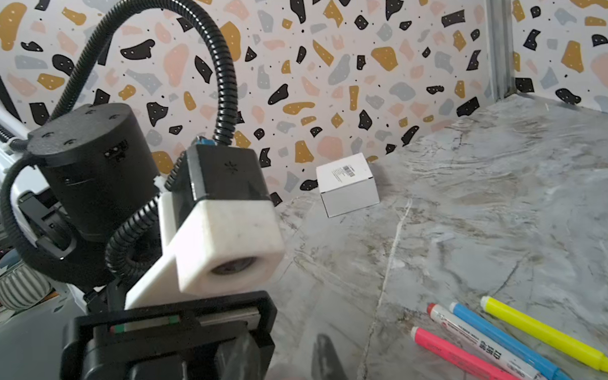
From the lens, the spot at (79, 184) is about 17.2cm away.
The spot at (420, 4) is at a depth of 66.8cm.
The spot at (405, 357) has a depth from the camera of 37.4cm.
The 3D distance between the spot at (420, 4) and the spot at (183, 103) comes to 50.2cm.
